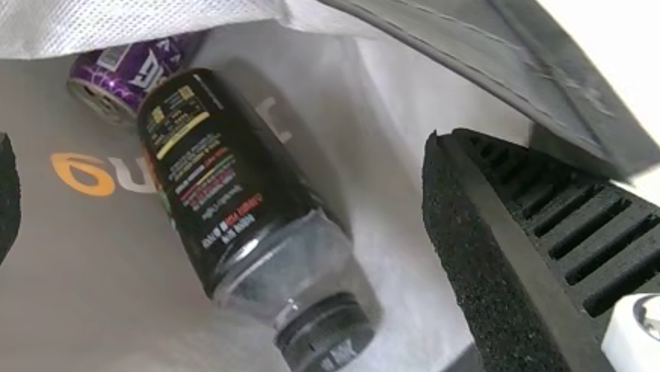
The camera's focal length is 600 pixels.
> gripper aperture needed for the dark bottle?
I'd estimate 0.061 m.
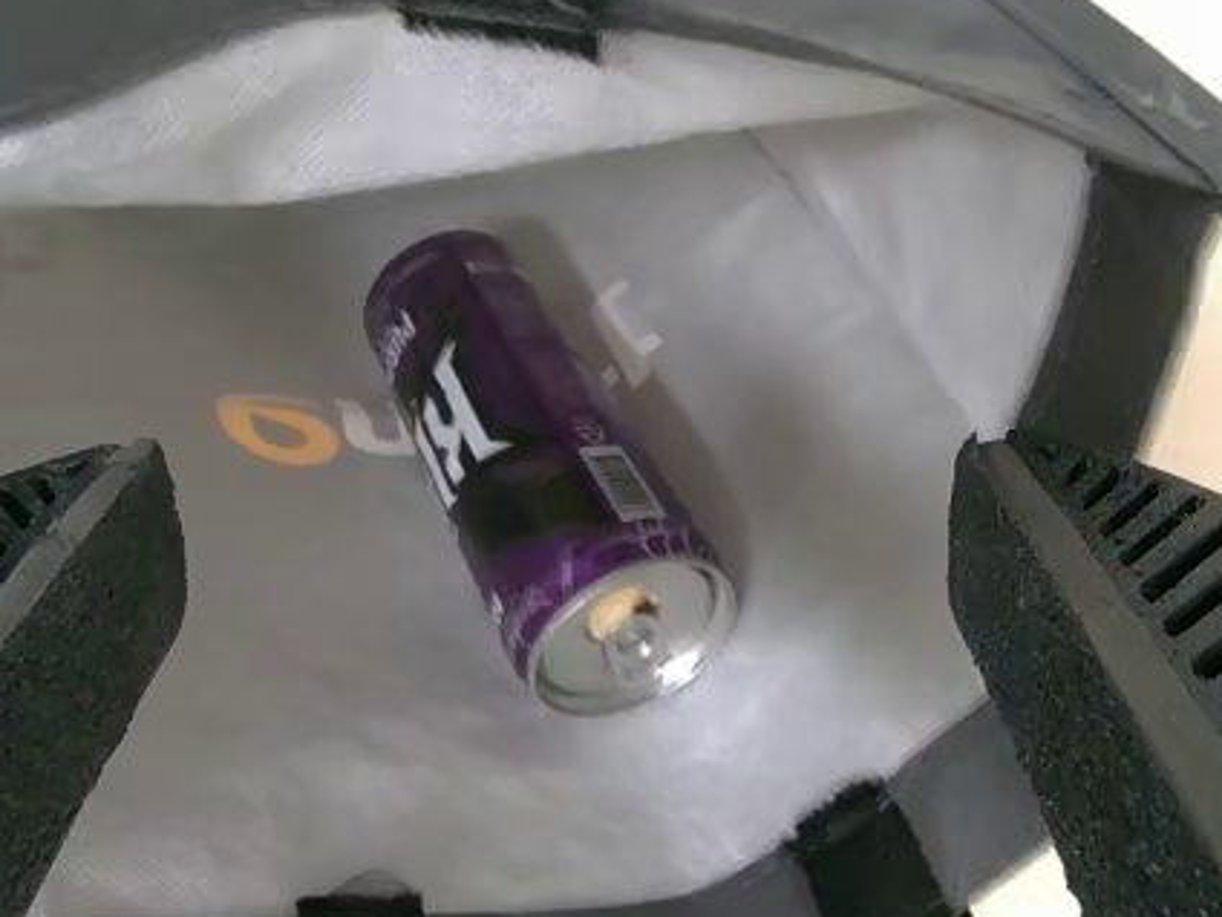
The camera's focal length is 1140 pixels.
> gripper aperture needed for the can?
I'd estimate 0.051 m.
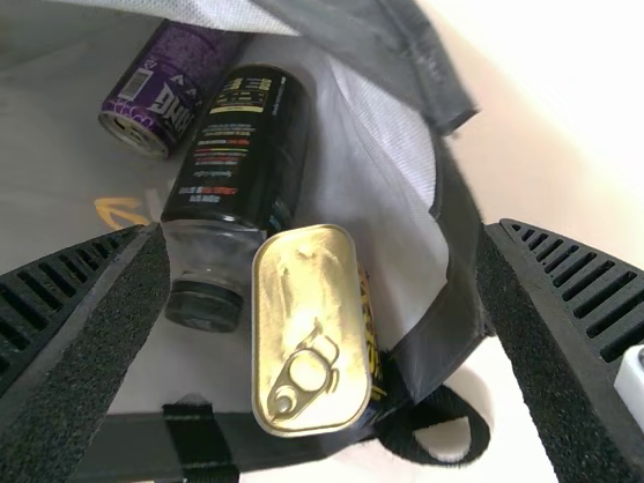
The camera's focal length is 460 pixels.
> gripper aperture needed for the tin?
I'd estimate 0.057 m.
